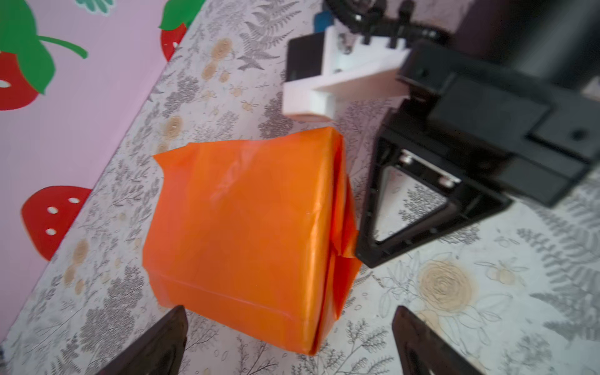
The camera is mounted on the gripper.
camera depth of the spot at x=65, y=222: 38.7 cm
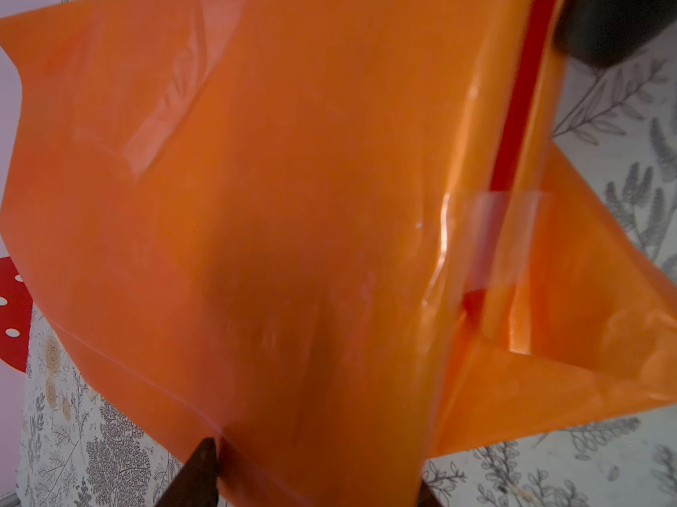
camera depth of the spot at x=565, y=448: 11.7 cm
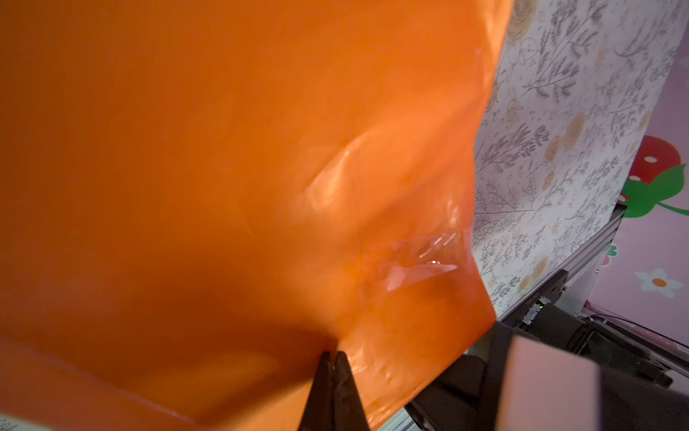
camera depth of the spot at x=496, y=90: 18.8 cm
